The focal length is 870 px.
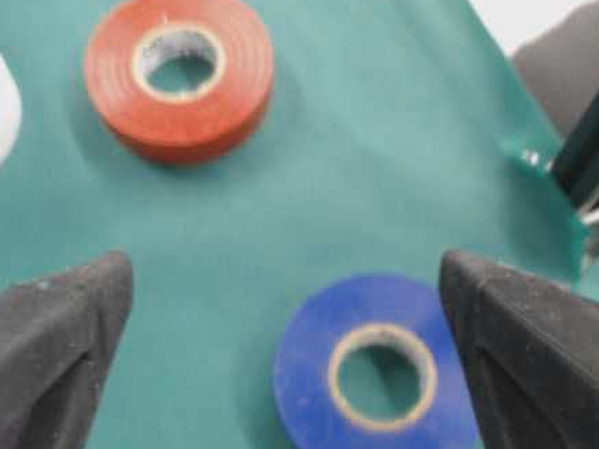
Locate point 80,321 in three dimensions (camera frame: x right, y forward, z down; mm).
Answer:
(-34, 135, 15)

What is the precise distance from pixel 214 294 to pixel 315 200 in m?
0.056

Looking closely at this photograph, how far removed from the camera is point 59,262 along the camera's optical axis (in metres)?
0.335

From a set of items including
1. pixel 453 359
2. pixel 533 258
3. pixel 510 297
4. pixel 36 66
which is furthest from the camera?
pixel 36 66

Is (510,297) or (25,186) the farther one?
(25,186)

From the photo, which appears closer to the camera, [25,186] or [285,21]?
[25,186]

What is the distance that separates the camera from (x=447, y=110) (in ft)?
1.192

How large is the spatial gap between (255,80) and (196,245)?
70mm

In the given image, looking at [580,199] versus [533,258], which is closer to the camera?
[580,199]

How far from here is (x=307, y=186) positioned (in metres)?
0.350

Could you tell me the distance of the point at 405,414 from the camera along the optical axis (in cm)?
31.5

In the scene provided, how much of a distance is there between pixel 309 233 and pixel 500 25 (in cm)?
13.1

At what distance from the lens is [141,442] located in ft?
1.014

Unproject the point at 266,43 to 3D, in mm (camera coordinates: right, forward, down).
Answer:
(-13, 353, -73)

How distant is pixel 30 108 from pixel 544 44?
0.221 m

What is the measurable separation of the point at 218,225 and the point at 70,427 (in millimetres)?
210

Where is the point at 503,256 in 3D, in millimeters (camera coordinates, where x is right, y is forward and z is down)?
(79, 339, 12)

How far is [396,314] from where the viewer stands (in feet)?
1.023

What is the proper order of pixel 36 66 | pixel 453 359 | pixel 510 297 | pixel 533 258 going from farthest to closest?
pixel 36 66 → pixel 533 258 → pixel 453 359 → pixel 510 297

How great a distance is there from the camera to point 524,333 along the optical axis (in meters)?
0.121

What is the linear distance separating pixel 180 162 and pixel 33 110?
68 mm

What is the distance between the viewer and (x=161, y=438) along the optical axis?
0.310m

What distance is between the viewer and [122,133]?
0.338m
